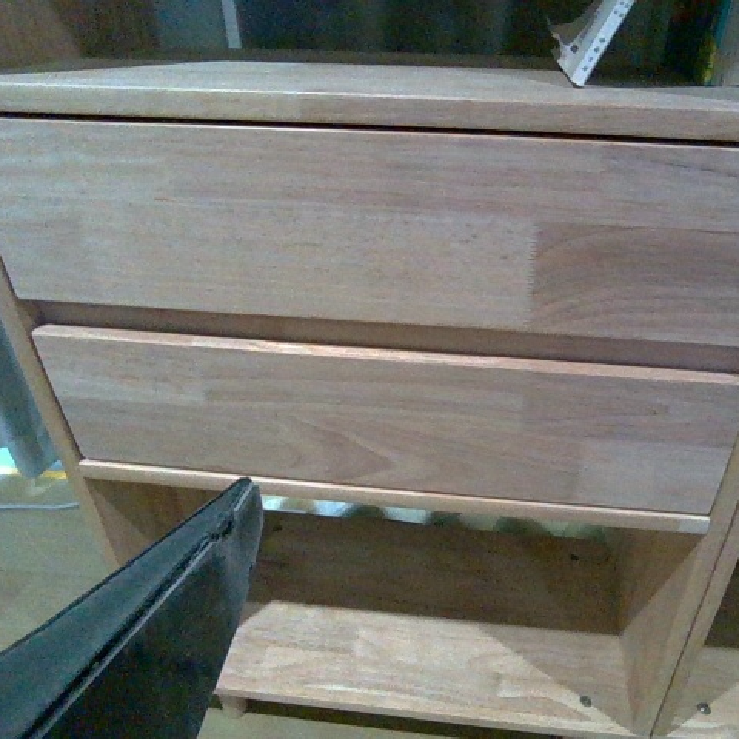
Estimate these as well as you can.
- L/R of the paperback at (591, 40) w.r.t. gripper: right
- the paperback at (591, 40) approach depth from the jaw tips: 37.8 cm
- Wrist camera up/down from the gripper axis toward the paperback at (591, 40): up
